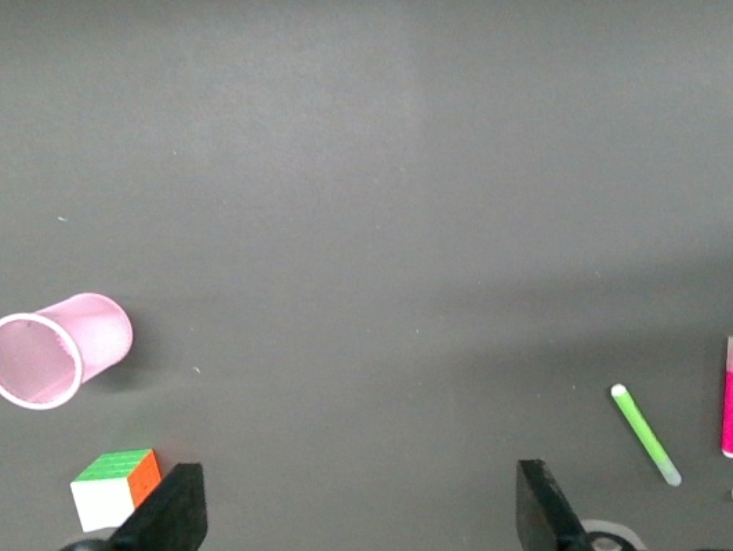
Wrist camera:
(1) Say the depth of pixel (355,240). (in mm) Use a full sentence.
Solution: Pixel (355,240) lies at roughly 536 mm from the camera.
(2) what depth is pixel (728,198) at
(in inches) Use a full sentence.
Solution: The camera sees pixel (728,198) at a depth of 19.5 in.
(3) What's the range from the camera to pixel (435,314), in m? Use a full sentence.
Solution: In camera coordinates, pixel (435,314) has a depth of 0.545 m.
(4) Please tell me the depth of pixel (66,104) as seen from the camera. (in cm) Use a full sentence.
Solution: The z-distance from the camera to pixel (66,104) is 53.4 cm.
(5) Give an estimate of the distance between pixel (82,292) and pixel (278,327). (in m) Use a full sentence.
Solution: The Euclidean distance from pixel (82,292) to pixel (278,327) measures 0.209 m.
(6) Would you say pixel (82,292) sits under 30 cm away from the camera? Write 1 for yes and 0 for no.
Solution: 0
